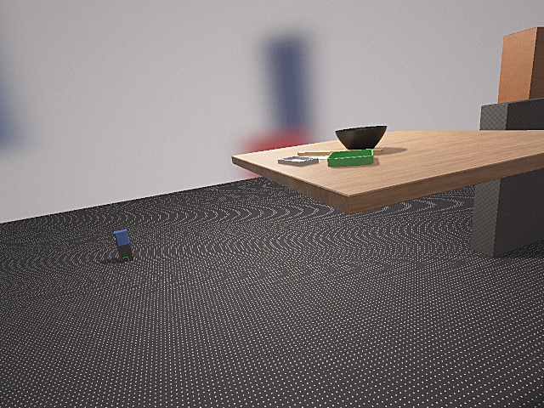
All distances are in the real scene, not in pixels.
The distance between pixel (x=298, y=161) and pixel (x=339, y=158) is 10.6 centimetres.
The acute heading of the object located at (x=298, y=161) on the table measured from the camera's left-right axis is 61 deg.
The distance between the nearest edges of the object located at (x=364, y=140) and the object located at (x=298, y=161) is 14.1 centimetres.
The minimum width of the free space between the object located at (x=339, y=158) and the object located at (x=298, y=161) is 2.9 centimetres.
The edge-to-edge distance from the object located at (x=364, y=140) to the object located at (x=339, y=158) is 8.2 centimetres.
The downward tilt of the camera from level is 16 deg.
